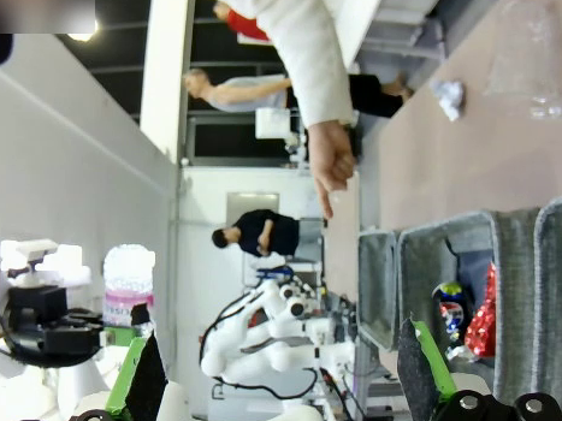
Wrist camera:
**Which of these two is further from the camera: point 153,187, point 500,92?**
point 153,187

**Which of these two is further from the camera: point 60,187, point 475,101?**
point 60,187

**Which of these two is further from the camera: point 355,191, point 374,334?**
point 355,191

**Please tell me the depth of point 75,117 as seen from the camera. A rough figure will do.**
approximately 3.0 m

